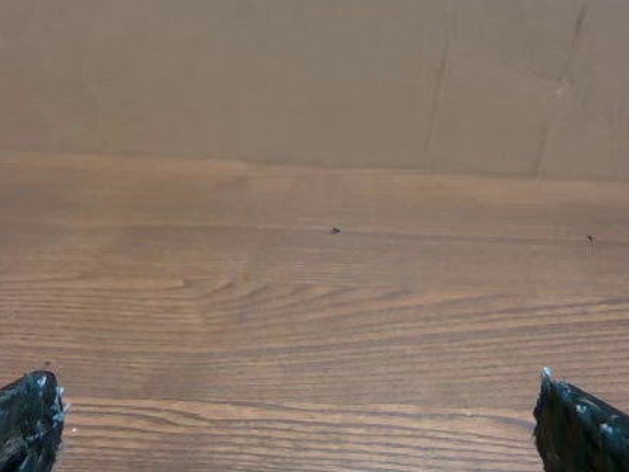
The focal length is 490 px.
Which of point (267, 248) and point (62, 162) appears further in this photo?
point (62, 162)

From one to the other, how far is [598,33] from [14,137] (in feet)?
2.342

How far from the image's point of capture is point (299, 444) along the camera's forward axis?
0.281 metres

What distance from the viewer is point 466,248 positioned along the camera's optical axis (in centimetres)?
47.6

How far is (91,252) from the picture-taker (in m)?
0.428

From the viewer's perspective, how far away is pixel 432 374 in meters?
0.333

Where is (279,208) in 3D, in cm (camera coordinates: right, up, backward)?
(-3.7, 2.9, -51.9)

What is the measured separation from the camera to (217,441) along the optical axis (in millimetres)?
279

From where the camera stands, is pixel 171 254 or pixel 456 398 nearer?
pixel 456 398

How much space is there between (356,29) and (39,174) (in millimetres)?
398

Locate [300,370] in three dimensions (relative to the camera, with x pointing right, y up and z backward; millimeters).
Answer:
(-9, -90, -329)

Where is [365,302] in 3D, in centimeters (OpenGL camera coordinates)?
(4.1, -5.3, -39.5)

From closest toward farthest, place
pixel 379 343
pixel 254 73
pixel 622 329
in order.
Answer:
pixel 379 343 < pixel 622 329 < pixel 254 73

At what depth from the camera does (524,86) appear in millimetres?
586

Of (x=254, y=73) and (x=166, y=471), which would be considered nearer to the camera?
(x=166, y=471)

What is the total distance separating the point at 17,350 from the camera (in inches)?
12.81

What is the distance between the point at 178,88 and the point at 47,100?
0.162 m

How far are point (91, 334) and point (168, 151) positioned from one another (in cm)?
32.8

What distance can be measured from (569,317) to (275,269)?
0.243 m

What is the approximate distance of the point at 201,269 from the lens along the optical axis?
417 mm

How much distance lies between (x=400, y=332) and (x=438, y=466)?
0.108 metres

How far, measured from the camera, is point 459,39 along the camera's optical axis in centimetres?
55.8

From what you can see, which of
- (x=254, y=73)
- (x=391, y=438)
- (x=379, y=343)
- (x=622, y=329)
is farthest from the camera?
(x=254, y=73)
